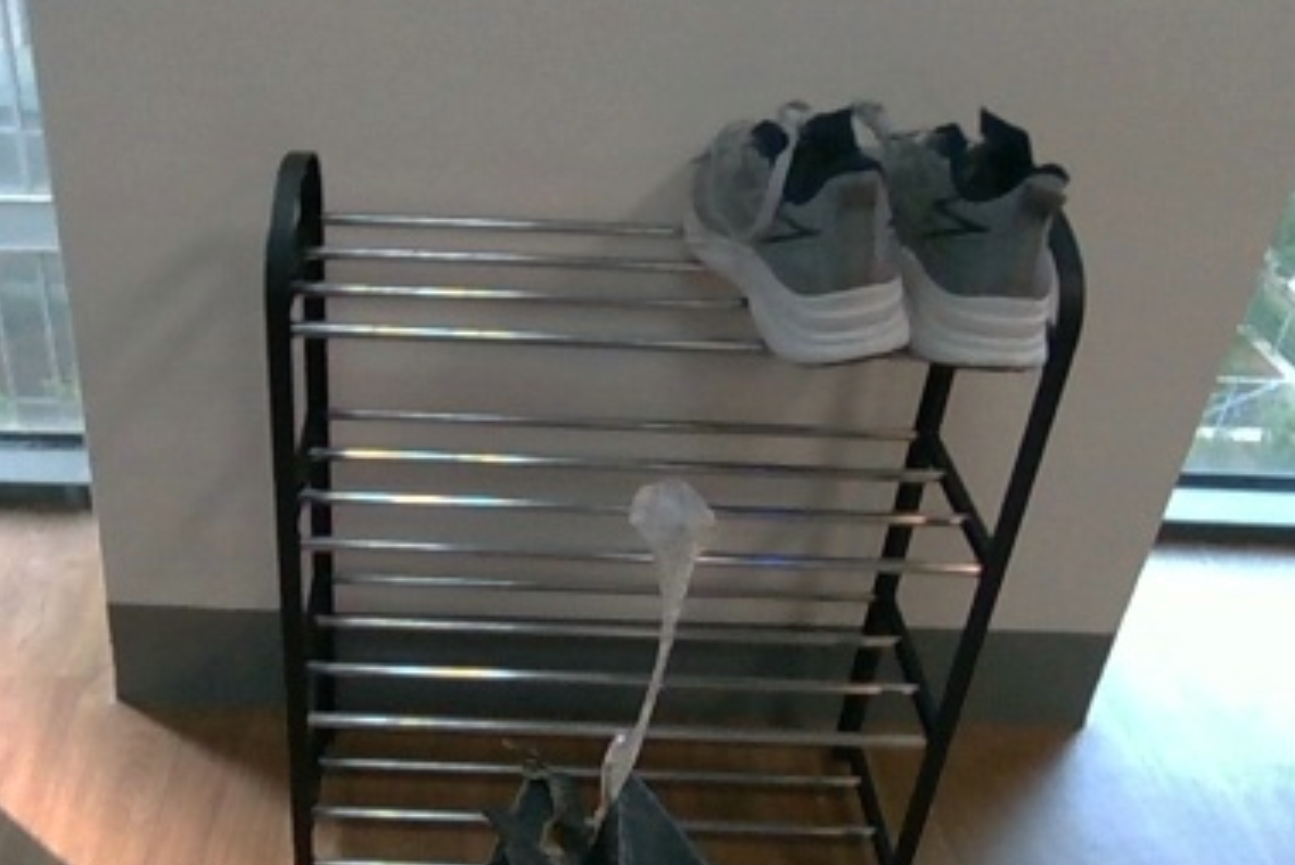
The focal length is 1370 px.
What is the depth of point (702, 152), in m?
0.925
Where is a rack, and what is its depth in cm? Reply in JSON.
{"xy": [428, 654], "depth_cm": 120.8}
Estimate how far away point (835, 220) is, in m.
0.733
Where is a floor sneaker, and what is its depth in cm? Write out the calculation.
Pixel: (784, 220)
Opposite edges: (769, 120), (809, 359)
Apparent size = √((809 - 769)² + (359 - 120)²) = 242 px
Physical size ≈ 14.3 cm
Depth = focal length × physical size / apparent size = 1370 × 14.3 / 242 = 81.0 cm
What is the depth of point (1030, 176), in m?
0.707
